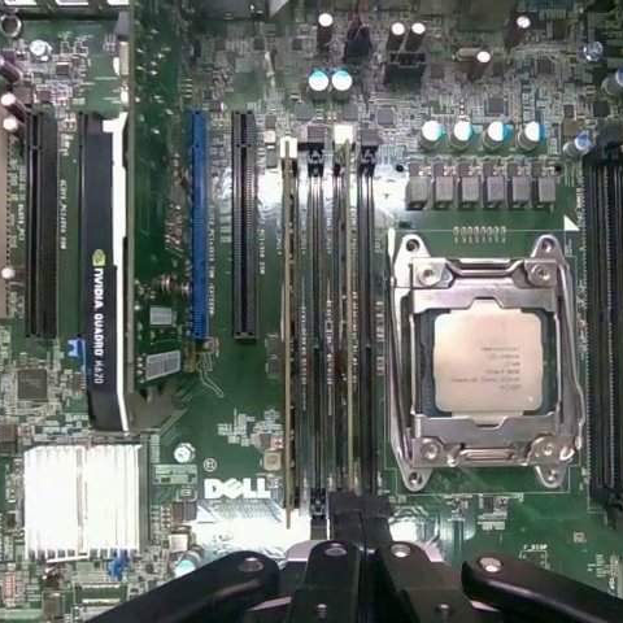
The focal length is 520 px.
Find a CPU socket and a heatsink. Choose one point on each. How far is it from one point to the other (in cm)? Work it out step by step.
CPU socket: pixel (489, 357), depth ≈ 20.2 cm
Heatsink: pixel (81, 501), depth ≈ 19.5 cm
Gap in the image plane ≈ 16.7 cm
Depth gap = 20.2 - 19.5 = 0.7 cm
Distance = √(gap in the image plane² + depth gap²) = √(16.7² + 0.7²) = 16.7 cm
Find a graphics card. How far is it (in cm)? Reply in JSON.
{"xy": [104, 260], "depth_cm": 13.9}
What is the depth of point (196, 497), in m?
0.206
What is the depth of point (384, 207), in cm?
21.0
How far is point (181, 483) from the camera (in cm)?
20.6
